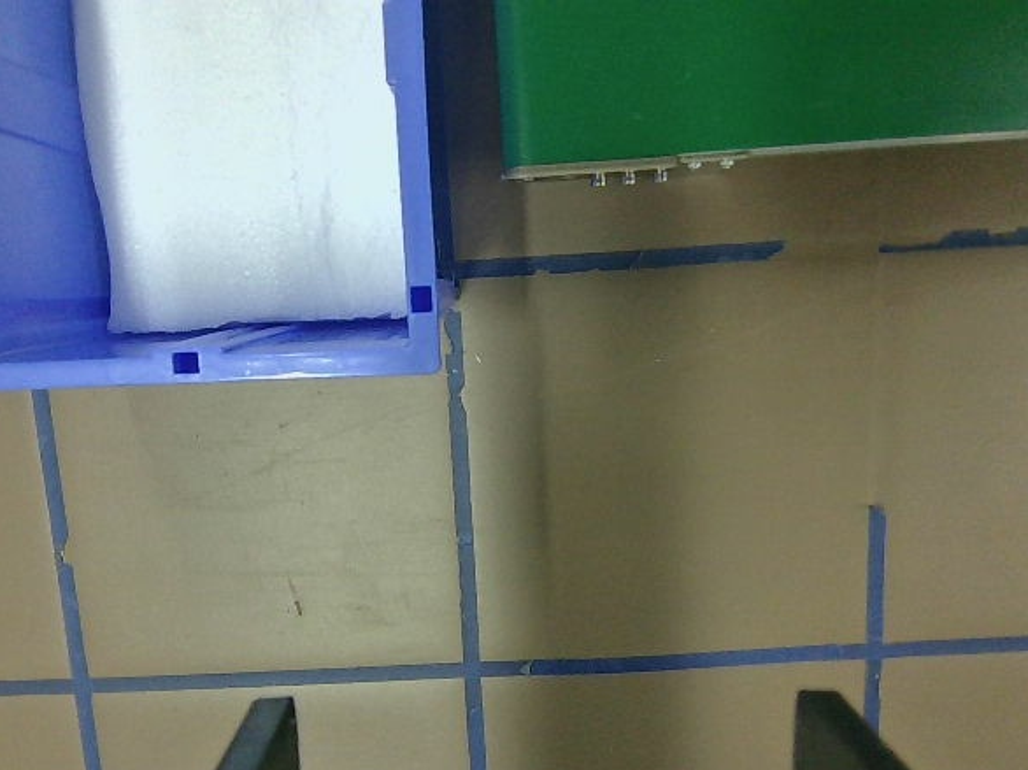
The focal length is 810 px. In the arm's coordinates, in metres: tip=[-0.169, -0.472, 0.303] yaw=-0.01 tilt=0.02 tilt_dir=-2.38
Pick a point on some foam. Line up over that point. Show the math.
Foam: at (239, 114)
Spot straight below the gripper: (509, 454)
Offset right in the picture ≈ -0.135 m
Offset up in the picture ≈ 0.183 m
Picture right, in the arm's axes = (cos(yaw), sin(yaw)) = (cos(-0.01), sin(-0.01)) = (1.000, -0.010)
Picture up, in the arm's axes = (-sin(yaw), cos(yaw)) = (0.010, 1.000)
Move = offset right × picture right + offset up × picture up = -0.135 × (1.000, -0.010) + 0.183 × (0.010, 1.000) = (-0.133, 0.184) m
New position = tip + move = (-0.169, -0.472) + (-0.133, 0.184) = (-0.302, -0.288) m
Length of the move = √((-0.133)² + 0.184²) = 0.227 m
Lined up before moving (within 0.02 m)? 0.227 ≥ 0.02, so no
